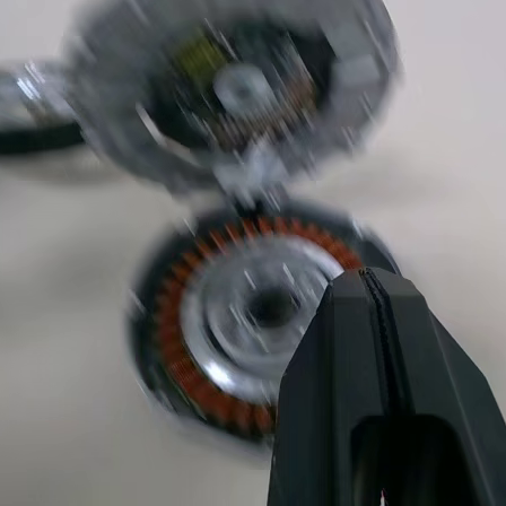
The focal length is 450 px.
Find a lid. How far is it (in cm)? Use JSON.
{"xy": [229, 76], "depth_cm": 13.1}
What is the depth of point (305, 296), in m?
0.158
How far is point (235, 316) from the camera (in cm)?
15.1
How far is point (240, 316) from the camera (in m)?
0.151
